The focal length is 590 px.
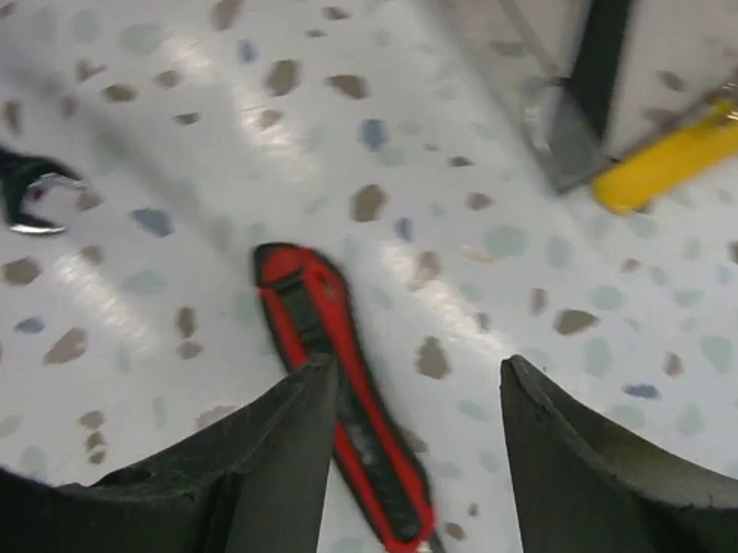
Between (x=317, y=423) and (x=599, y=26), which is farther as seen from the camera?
(x=599, y=26)

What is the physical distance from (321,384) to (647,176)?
0.691 ft

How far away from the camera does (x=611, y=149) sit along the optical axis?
0.276 meters

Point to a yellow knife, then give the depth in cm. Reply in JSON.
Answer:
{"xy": [710, 131], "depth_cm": 26.6}

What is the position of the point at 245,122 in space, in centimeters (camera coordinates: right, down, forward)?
(-5.6, -7.1, 27.9)

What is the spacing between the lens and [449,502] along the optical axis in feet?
0.858

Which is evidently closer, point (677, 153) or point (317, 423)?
point (317, 423)

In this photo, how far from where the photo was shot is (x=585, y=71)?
10.22 inches

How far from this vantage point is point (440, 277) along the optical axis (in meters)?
0.272

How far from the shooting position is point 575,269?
27.2cm

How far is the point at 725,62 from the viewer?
281 mm

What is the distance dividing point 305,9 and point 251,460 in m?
0.253

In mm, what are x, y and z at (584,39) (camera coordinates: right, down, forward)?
(98, -108, 262)

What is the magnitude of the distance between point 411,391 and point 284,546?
176 mm

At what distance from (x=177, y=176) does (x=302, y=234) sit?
6.2cm

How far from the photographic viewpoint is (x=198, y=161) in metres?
0.277

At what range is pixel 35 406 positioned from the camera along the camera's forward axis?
0.876 ft
